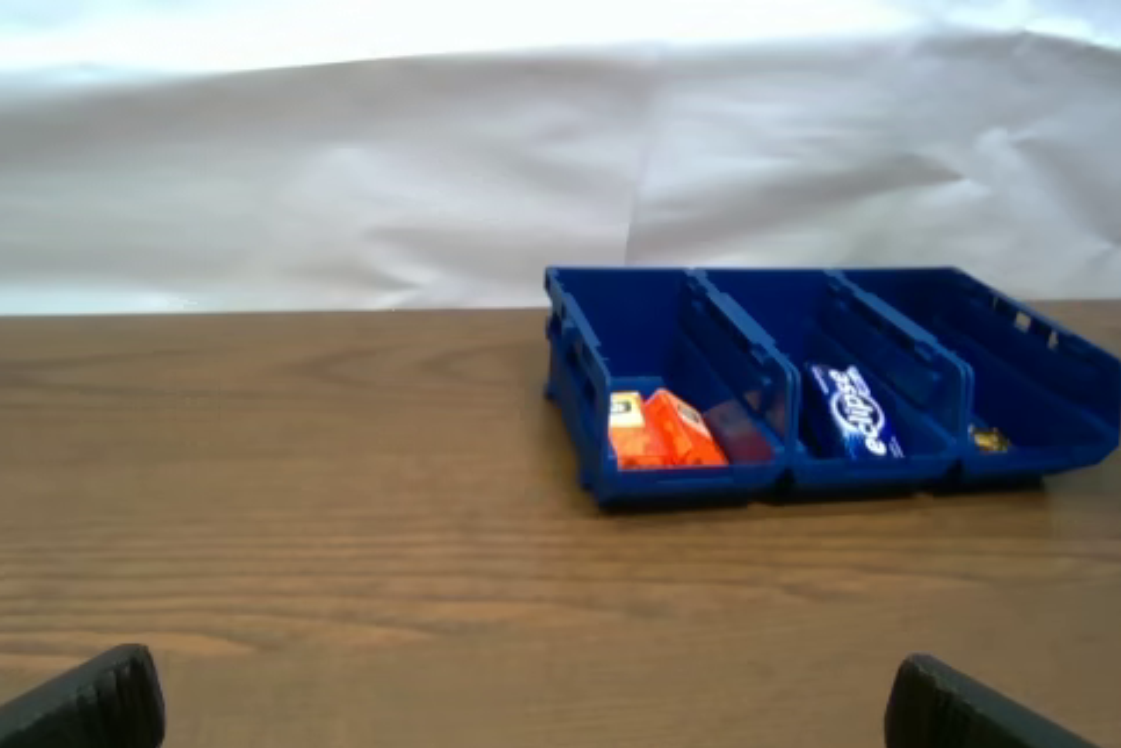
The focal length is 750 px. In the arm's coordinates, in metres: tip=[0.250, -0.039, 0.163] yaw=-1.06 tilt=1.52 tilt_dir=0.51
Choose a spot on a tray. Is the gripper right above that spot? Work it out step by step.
Tray: at (850, 472)
Going straight down, the gripper lands: below the picture
Offset right in the picture ~ 0.173 m
Offset up in the picture ~ 0.276 m
Picture right, in the arm's axes = (cos(yaw), sin(yaw)) = (cos(-1.06), sin(-1.06)) = (0.489, -0.872)
Picture up, in the arm's axes = (-sin(yaw), cos(yaw)) = (0.872, 0.489)
Move = offset right * picture right + offset up * picture up = 0.173 * (0.489, -0.872) + 0.276 * (0.872, 0.489) = (0.325, -0.016) m
New position = tip + move = (0.250, -0.039) + (0.325, -0.016) = (0.575, -0.055) m
Length of the move = sqrt(0.325**2 + (-0.016)**2) = 0.325 m
Lined up (within 0.02 m)? 0.325 >= 0.02, so no
